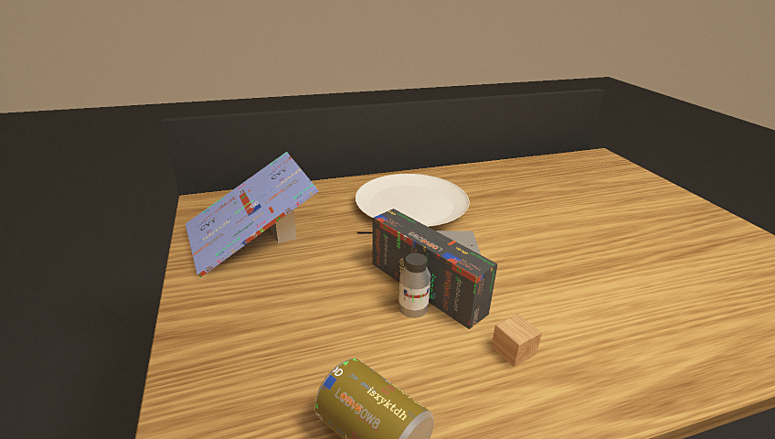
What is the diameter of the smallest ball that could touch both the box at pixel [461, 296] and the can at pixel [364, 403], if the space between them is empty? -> around 6.9 in
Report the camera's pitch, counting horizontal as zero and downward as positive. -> around 30 degrees
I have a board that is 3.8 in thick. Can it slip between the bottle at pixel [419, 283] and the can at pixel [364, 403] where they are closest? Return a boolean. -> true
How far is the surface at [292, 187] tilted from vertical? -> around 62 degrees
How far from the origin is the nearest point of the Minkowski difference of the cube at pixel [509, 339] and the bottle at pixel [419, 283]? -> around 4.2 in
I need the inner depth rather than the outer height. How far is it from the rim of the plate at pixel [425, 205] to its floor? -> around 0.6 in
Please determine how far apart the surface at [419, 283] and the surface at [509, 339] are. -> around 5.5 in
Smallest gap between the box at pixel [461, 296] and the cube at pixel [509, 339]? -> around 1.6 in
